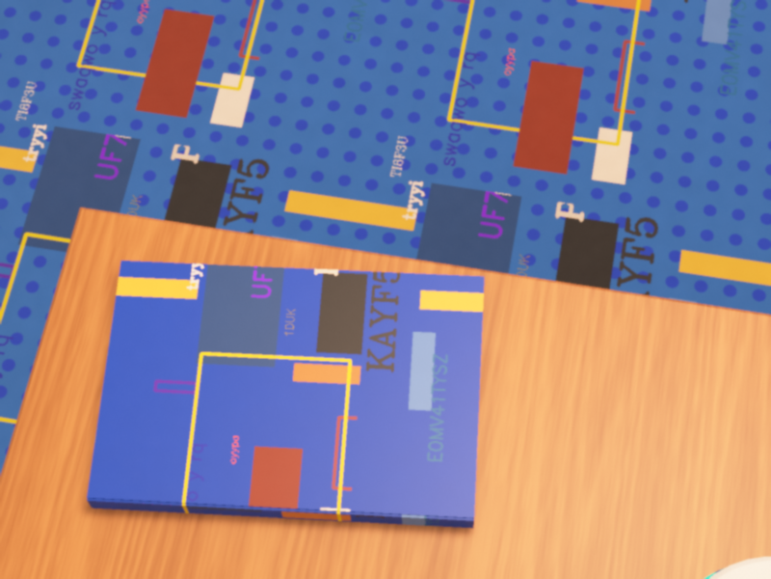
Of pixel [182, 48] and pixel [333, 359], which is a longer way from the camera? -> pixel [182, 48]
Can you tell how far the book at [291, 394] is from the camera in cm? Round it. Don't use digits. -> seventy-three centimetres
What distance is pixel [230, 352] from the camera at in cm? Round it. Don't use digits. -> seventy-four centimetres
